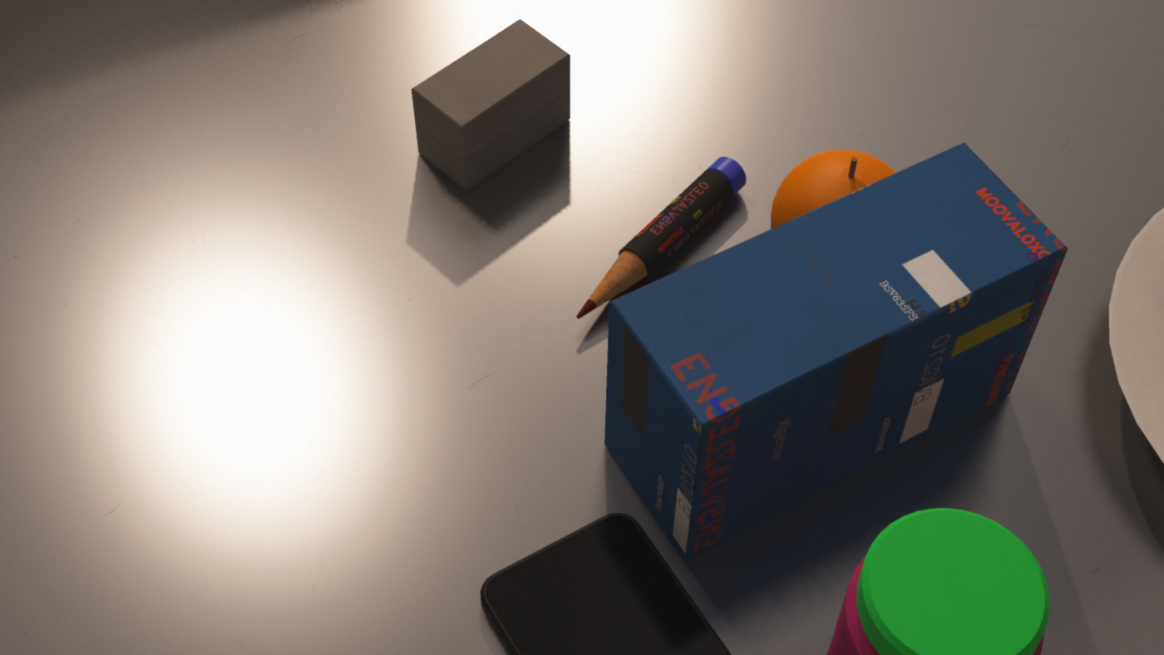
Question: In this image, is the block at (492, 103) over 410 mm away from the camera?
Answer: yes

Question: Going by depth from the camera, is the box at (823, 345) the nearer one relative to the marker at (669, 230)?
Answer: yes

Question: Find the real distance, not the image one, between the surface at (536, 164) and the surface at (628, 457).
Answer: 175 mm

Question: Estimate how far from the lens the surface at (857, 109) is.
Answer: 746 mm

